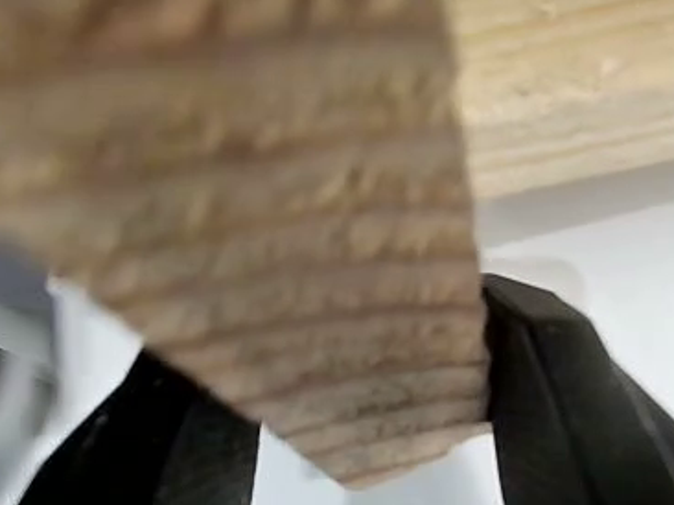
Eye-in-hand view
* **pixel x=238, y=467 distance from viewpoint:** 7 cm.
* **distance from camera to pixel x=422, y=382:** 7 cm.
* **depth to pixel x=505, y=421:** 7 cm.
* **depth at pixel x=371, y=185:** 6 cm.
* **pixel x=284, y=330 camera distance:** 6 cm.
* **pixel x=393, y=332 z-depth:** 7 cm.
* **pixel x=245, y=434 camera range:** 7 cm.
